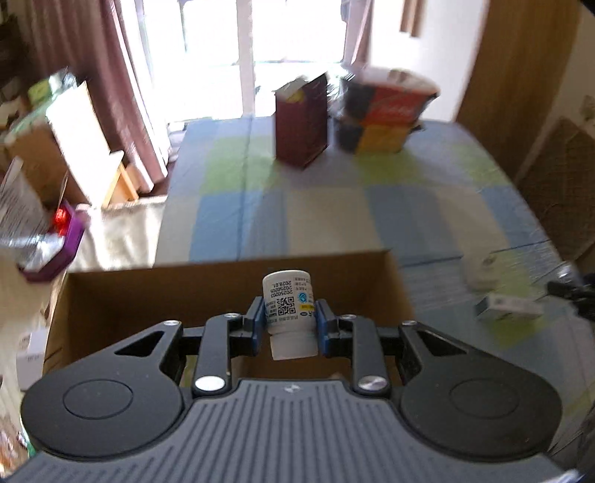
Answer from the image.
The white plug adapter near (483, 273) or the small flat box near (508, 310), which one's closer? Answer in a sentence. Of the small flat box near (508, 310) and the white plug adapter near (483, 273), nearest the camera position is the small flat box.
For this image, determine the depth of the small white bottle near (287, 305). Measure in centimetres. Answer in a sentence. In camera coordinates, the small white bottle near (287, 305) has a depth of 13.0 cm.
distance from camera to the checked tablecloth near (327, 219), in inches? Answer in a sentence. From where the picture was taken, the checked tablecloth near (327, 219) is about 17.4 in away.
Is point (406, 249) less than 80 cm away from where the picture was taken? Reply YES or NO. YES
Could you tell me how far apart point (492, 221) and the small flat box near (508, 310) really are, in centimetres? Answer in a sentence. The distance of point (492, 221) from the small flat box near (508, 310) is about 23.1 cm.
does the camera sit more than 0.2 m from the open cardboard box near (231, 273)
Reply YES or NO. YES
